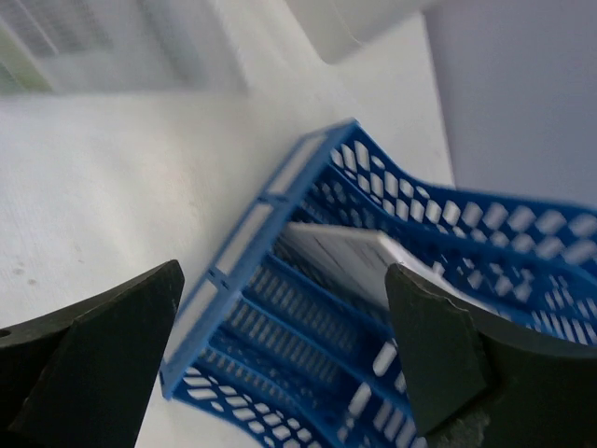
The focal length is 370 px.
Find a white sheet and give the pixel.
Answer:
(345, 257)

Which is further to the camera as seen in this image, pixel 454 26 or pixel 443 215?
pixel 454 26

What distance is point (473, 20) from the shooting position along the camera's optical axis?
507 mm

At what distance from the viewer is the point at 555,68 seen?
442 millimetres

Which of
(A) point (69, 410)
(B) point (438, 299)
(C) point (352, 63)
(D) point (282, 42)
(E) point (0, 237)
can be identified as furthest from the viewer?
(C) point (352, 63)

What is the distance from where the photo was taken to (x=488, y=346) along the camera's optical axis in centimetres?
7.0

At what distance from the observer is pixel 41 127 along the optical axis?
36.2cm

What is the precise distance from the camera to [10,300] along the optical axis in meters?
0.36

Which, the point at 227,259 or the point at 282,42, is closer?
the point at 227,259

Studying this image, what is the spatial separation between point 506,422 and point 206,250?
40.4cm

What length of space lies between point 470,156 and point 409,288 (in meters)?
0.54

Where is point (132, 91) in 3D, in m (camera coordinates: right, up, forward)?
(-0.180, 0.150, 0.394)

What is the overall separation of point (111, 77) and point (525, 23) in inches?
19.59

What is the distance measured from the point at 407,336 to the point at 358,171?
313 mm

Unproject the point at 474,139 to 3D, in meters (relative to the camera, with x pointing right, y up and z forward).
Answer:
(0.276, 0.141, 0.570)

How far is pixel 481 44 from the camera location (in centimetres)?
50.8

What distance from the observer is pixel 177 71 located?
41.1 centimetres

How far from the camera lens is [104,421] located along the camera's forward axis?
0.09 m
